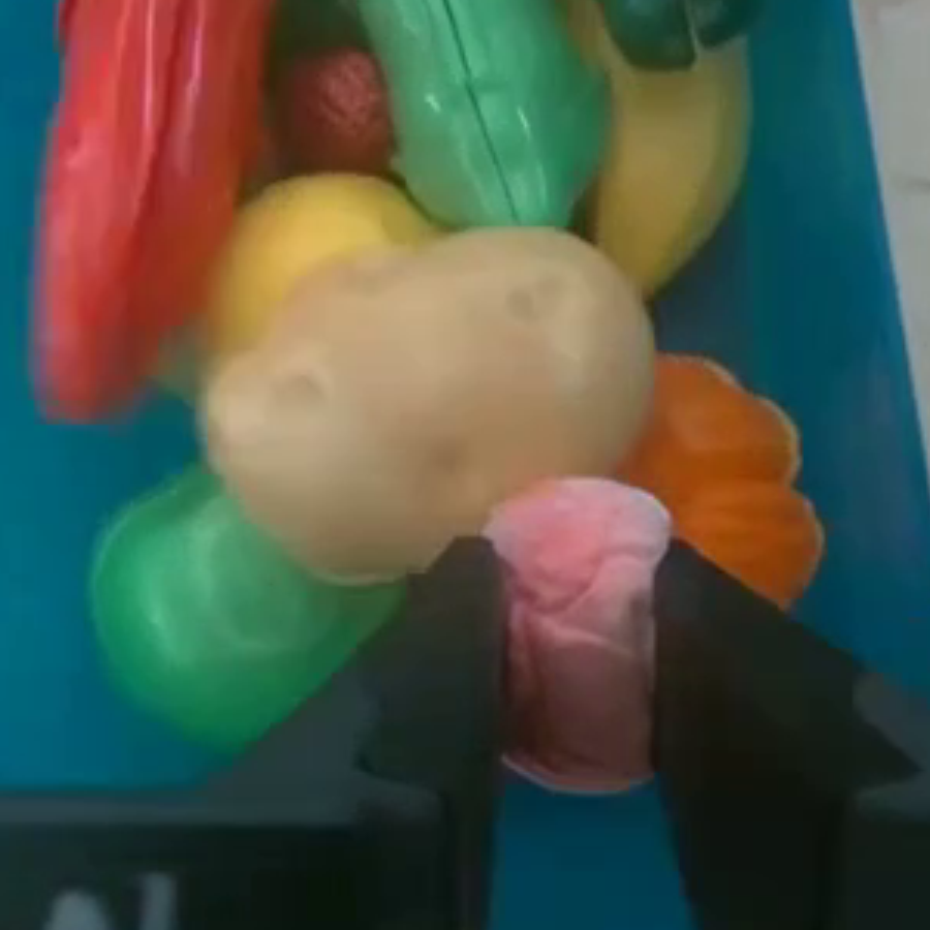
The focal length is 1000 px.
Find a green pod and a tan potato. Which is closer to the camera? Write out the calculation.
Green pod: pixel (494, 85), depth ≈ 14.0 cm
Tan potato: pixel (438, 385), depth ≈ 11.6 cm
Compare the depths: 11.6 < 14.0
Closer to the camera: tan potato
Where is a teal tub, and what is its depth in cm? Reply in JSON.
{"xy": [782, 299], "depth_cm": 17.5}
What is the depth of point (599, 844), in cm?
16.9
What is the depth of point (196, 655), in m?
0.144
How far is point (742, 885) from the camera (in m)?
0.073
